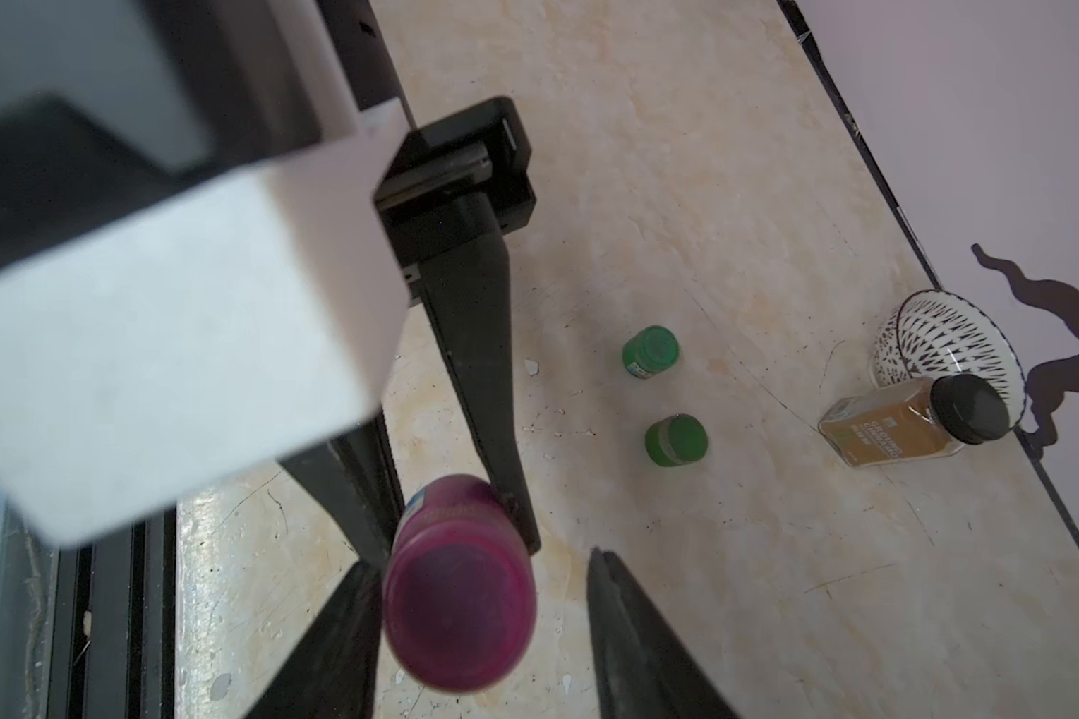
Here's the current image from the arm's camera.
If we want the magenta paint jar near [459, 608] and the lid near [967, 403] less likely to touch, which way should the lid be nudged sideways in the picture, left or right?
right
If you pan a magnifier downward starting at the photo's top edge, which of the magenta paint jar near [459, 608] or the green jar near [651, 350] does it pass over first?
the green jar
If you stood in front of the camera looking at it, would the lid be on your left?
yes
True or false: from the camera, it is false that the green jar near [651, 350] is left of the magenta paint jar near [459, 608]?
true
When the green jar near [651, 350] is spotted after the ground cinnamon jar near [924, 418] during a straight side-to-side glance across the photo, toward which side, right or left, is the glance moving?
left
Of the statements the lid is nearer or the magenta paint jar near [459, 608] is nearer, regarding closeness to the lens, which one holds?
the magenta paint jar is nearer
